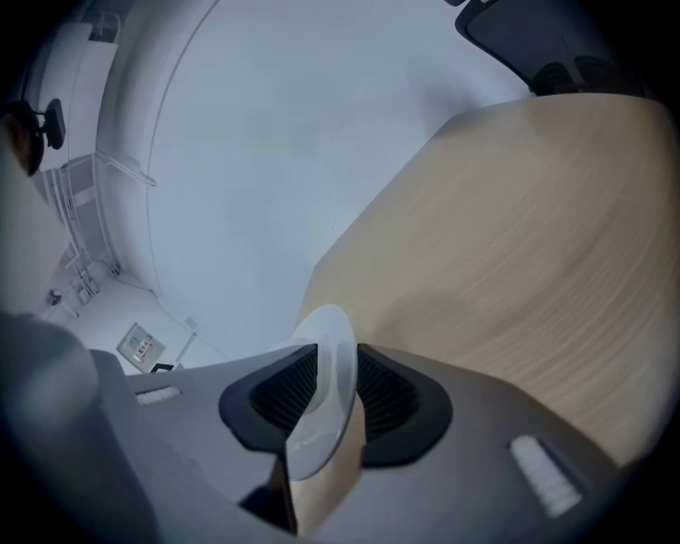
Q: Depth difference? the surface at (220, 351) vs. the surface at (398, 367). A rough figure will do.
A: 1639 millimeters
Q: Could you estimate how far the surface at (299, 384) is from the camera? A rough figure will do.
A: 84 millimeters
Q: Which is farther from the spot the photo was taken from, the surface at (326, 236) or the surface at (377, 411)?
A: the surface at (326, 236)
Q: depth from camera for the surface at (316, 147)
A rough figure will do.
A: 520 millimeters
Q: Can you measure the surface at (377, 411) to the surface at (316, 147)? A rough figure will do.
A: 713 millimeters
Q: Depth estimate for the surface at (295, 206), please. A rough figure will do.
A: 661 millimeters
